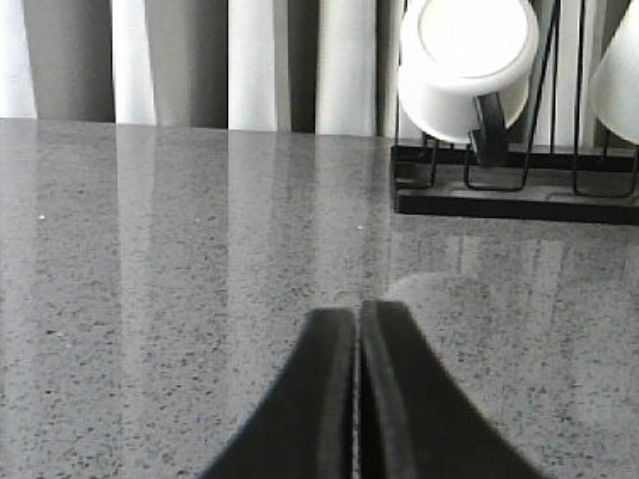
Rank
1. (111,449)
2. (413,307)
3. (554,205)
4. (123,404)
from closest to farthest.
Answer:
(111,449), (123,404), (413,307), (554,205)

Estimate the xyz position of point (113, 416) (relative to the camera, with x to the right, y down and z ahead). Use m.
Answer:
(-0.082, 0.070, 0.354)

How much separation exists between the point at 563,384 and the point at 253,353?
14.2cm

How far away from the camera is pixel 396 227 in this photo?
55.1 centimetres

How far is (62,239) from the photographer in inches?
20.58

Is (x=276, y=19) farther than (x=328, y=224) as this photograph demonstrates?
Yes

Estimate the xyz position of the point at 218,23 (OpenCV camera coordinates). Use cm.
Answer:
(-9.5, -20.3, 77.8)

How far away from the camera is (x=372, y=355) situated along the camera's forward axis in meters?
0.10

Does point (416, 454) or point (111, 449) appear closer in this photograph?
point (416, 454)

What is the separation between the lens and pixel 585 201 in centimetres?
58.6

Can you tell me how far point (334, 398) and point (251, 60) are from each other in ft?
2.27

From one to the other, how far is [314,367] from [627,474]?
0.27 metres

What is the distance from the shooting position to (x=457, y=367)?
39.1cm

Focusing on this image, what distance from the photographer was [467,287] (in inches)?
18.44

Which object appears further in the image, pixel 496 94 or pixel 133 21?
pixel 133 21

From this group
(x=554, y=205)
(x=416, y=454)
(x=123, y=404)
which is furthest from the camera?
(x=554, y=205)

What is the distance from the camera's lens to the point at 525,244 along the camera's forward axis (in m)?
0.53

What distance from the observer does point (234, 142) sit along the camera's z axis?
0.73 metres

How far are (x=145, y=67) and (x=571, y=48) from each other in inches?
14.84

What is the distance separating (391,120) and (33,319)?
0.42 m

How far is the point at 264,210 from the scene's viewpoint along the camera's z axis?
0.58 meters

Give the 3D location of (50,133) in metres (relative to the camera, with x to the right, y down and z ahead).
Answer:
(-0.234, -0.093, 0.741)
